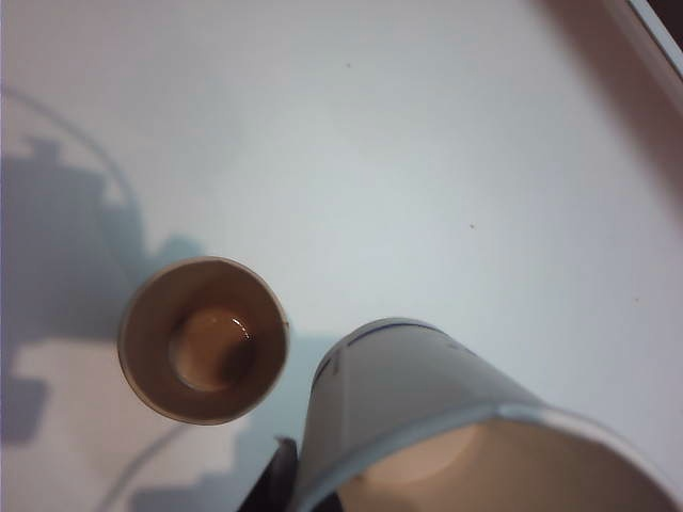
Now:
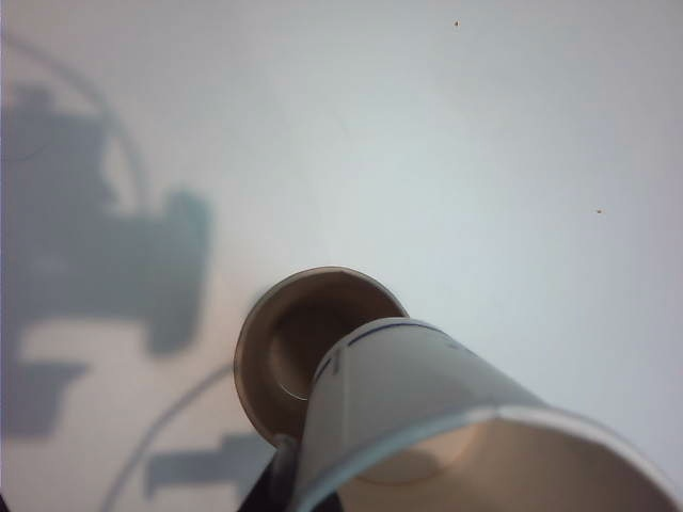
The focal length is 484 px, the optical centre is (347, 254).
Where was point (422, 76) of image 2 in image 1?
[314, 107]
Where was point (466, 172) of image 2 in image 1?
[353, 188]
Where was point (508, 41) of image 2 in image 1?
[389, 79]
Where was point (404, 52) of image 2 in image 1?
[299, 87]
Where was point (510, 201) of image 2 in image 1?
[392, 213]
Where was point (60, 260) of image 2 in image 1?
out of view
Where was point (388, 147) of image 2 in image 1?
[284, 166]
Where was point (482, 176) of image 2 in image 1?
[367, 192]
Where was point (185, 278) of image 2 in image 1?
[90, 281]
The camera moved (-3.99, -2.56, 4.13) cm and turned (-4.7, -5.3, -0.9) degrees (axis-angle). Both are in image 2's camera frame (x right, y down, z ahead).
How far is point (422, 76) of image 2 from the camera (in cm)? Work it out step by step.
In image 1: (314, 107)
Lens distortion: small
Corrected for the turn = (314, 107) rotated by (4.7, 5.3, 0.9) degrees = (361, 63)
Shift in x = 361 - 422 = -61 px
Pixels from centre = 361 - 347 = 14 px
Depth = (focal length × move right - pixels from centre × move ahead) / shift = (484 × (-3.99) - 14 × 4.13) / (-61) = (-1931.16 - 57.82) / (-61) = -1988.98 / (-61) = 32.6 cm
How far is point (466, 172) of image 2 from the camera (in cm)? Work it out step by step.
In image 1: (353, 188)
Lens distortion: small
Corrected for the turn = (353, 188) rotated by (4.7, 5.3, 0.9) degrees = (400, 147)
Shift in x = 400 - 466 = -66 px
Pixels from centre = 400 - 347 = 53 px
Depth = (focal length × move right - pixels from centre × move ahead) / shift = (484 × (-3.99) - 53 × 4.13) / (-66) = (-1931.16 - 218.89) / (-66) = -2150.05 / (-66) = 32.6 cm
